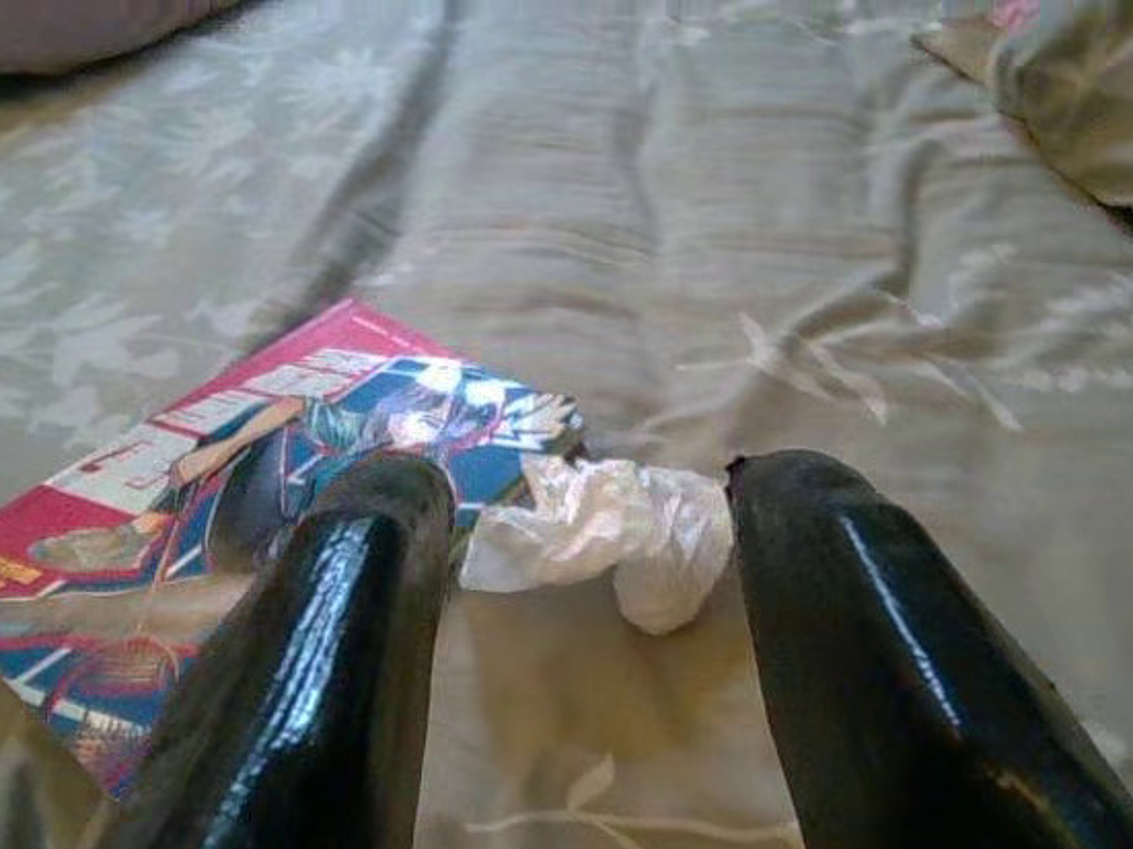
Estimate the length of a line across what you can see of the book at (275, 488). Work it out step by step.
Actual size: about 20.5 cm
Opposite edges: (10, 683), (456, 356)
Size in the image = sqrt((456 - 10)^2 + (683 - 356)^2) = 553 px
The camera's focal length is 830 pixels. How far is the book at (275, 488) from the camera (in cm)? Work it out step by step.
Depth = focal length * actual size / size in the image = 830 * 20.5 / 553 = 30.8 cm
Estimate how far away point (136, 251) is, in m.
0.450
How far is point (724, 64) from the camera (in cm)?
57.4
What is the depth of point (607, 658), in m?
0.283
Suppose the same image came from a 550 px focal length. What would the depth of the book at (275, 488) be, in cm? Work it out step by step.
Depth = focal length * actual size / size in the image = 550 * 20.5 / 553 = 20.4 cm
